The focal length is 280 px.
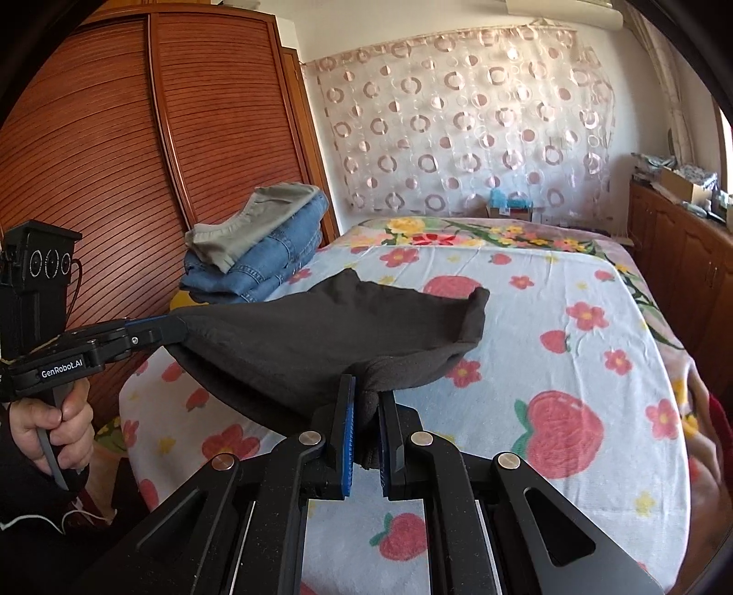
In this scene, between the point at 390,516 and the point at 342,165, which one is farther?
the point at 342,165

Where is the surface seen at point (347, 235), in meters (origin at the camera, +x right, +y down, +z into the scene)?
(-0.073, -0.431, 1.477)

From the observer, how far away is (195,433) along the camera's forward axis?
0.823ft

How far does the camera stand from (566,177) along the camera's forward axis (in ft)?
4.775

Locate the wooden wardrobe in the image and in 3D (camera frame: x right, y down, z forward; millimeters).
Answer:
[138,160], at (-639, -452, 562)

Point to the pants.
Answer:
[298,334]

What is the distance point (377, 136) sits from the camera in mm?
1878

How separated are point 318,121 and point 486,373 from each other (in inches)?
95.13

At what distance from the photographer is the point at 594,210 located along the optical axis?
1.454m

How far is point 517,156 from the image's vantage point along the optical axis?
1.559 m

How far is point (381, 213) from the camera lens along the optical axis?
2255 millimetres

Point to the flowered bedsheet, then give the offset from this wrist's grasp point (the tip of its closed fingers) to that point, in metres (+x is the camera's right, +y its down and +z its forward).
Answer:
[573, 366], offset (0.190, 0.007, 0.085)

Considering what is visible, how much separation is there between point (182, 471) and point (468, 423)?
0.856ft

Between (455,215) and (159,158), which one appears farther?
(455,215)

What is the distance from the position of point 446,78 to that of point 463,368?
6.809ft

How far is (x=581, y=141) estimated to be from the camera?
4.092ft

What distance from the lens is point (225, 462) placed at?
64 millimetres

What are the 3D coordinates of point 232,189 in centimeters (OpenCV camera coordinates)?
(-47.6, -47.7, 93.6)

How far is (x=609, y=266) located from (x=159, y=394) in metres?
0.667

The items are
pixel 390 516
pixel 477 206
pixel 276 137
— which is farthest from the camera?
pixel 477 206
